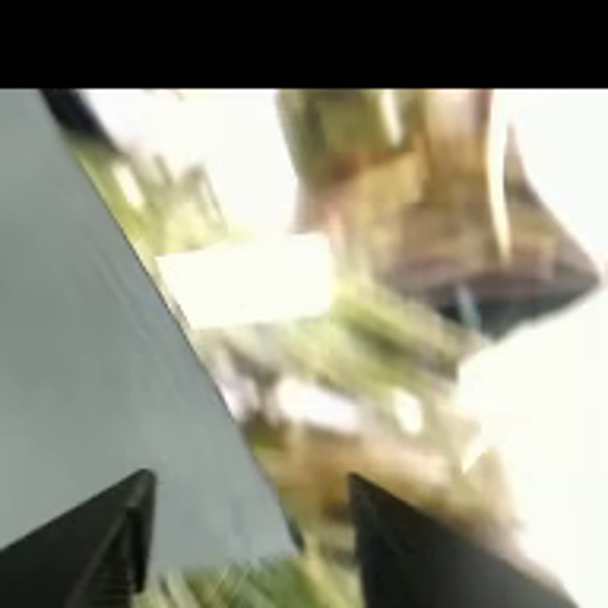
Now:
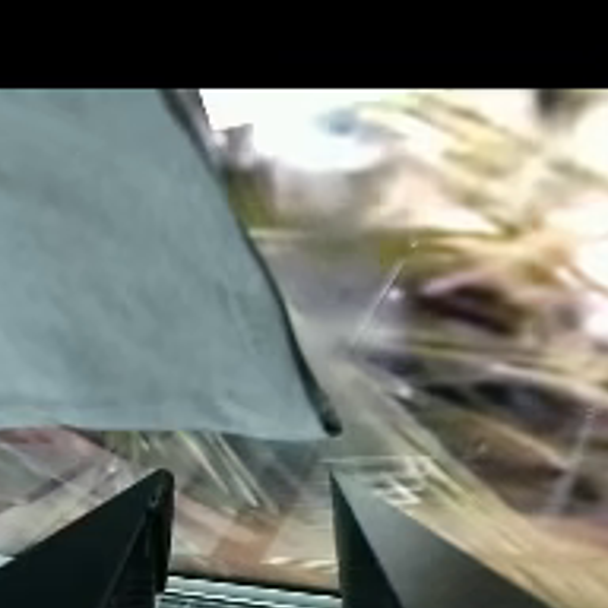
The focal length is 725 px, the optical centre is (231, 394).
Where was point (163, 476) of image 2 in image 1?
on the gripper
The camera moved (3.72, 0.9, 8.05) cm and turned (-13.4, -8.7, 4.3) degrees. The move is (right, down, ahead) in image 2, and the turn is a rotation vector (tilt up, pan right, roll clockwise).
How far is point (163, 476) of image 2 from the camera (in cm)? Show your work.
Same point in image 1: it moves with the camera, so can't triangulate
Depth ≈ 15.9 cm
